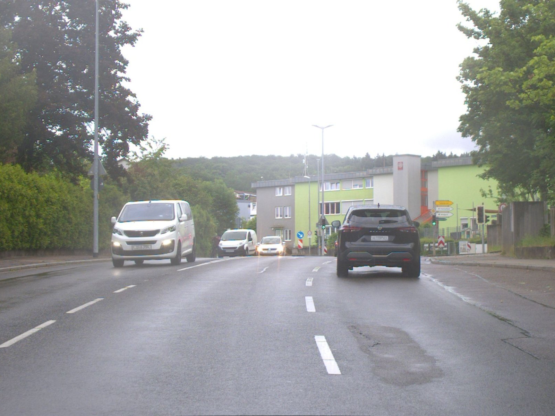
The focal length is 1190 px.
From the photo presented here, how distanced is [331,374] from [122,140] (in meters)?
47.7

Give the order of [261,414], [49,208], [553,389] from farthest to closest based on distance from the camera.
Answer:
1. [49,208]
2. [553,389]
3. [261,414]

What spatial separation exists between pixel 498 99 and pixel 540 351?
2894 centimetres

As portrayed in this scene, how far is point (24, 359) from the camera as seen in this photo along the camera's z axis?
11.0 metres

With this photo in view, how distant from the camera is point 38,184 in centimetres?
4328

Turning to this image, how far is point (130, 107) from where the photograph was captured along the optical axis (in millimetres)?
53300

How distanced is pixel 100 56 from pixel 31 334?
38.5 meters

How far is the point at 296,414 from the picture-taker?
8.32 metres

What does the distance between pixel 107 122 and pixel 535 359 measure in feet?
140

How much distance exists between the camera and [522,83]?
38.4 metres

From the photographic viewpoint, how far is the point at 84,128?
49770 mm

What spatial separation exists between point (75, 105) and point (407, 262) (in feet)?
88.7

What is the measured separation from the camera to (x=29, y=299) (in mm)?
18994

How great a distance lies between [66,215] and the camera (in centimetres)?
4608

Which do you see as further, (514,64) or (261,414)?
(514,64)

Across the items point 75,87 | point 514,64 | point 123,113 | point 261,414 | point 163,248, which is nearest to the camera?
point 261,414

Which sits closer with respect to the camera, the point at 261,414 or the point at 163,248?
the point at 261,414

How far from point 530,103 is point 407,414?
109ft

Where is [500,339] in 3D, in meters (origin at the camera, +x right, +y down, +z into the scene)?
(2.48, 1.45, 13.27)

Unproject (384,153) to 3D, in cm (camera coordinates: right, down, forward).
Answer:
(227, -115, 2518)

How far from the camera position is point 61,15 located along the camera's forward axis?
173 ft

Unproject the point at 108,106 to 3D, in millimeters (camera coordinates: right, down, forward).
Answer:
(-7419, -4432, 52010)

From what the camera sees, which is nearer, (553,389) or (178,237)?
(553,389)
